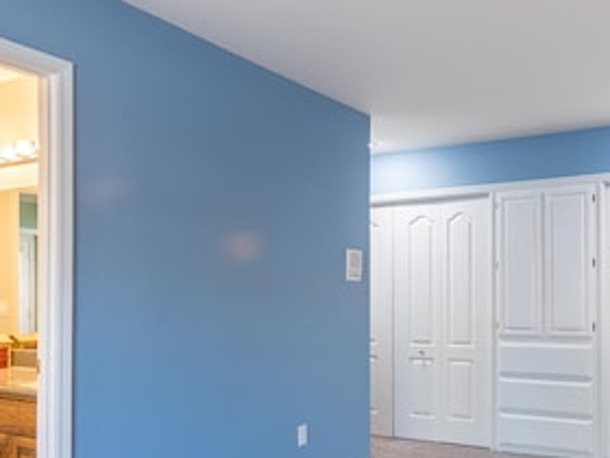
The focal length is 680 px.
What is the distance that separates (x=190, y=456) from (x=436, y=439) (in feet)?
9.28

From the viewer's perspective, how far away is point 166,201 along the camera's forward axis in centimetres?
325

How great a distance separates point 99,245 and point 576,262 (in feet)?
11.2

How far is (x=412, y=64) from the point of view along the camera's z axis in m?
3.77

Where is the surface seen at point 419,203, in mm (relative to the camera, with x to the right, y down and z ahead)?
(980, -203, 5701)

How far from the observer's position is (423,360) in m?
5.57

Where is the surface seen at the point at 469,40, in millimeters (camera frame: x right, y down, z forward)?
(825, -922, 3395)

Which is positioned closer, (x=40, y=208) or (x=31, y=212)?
(x=40, y=208)

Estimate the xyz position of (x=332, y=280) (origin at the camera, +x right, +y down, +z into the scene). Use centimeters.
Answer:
(19, 33, 434)

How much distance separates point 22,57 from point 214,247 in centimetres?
117

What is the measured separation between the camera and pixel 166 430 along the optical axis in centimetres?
315

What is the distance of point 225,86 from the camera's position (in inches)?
144

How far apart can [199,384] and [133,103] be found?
52.0 inches

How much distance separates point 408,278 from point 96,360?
3292 mm

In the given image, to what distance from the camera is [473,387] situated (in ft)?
17.3

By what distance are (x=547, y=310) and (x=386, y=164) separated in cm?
190

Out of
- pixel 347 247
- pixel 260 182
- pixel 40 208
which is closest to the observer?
pixel 40 208

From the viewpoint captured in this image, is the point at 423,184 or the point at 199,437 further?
the point at 423,184

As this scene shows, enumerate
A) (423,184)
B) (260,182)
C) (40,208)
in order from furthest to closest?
(423,184)
(260,182)
(40,208)

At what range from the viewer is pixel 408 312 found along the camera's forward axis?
5679 mm

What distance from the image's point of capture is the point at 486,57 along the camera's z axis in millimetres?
3603

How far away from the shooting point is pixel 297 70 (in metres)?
3.95

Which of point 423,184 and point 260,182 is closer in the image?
point 260,182
